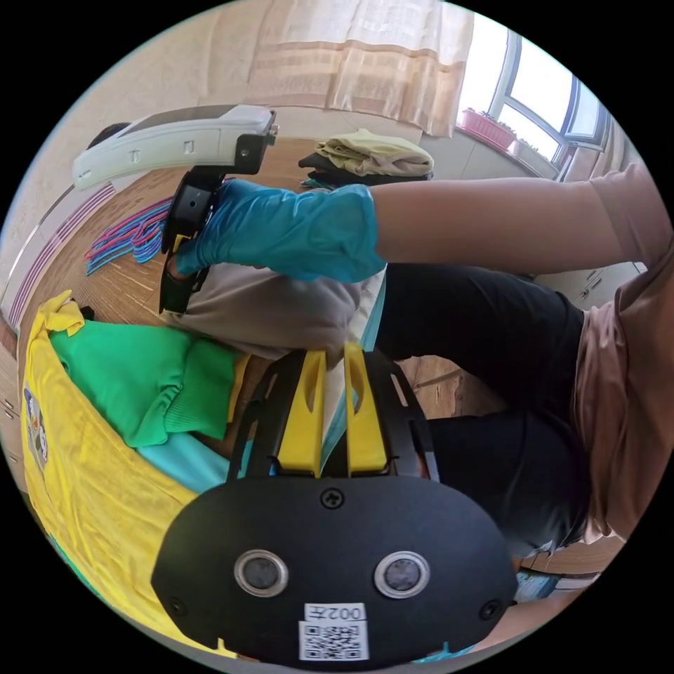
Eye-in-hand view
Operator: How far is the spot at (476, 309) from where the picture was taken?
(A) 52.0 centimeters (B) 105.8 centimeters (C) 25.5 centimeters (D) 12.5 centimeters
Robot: C
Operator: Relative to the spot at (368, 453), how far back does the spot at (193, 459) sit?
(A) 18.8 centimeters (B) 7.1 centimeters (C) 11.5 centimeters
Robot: B
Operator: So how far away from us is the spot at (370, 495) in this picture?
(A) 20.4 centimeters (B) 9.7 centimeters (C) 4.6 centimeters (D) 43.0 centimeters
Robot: C
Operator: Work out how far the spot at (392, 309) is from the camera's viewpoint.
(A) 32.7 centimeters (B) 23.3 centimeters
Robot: A
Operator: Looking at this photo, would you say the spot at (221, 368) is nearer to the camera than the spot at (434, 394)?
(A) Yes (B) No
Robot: A
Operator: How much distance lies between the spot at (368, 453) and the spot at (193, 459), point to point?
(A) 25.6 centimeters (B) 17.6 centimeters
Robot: B
